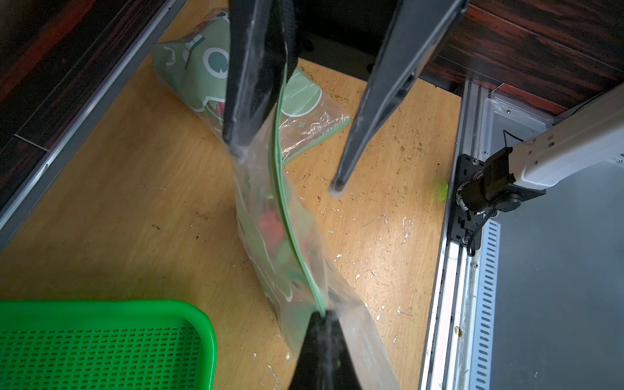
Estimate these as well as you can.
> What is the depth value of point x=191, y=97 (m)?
It's 0.351 m away.
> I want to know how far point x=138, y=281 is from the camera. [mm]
Approximately 348 mm.
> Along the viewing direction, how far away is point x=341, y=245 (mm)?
Maybe 421 mm.
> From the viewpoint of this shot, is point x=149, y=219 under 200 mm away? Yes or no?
No.
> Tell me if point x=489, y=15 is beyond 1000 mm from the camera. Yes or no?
No.
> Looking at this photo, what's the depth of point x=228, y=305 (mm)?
It's about 361 mm away.
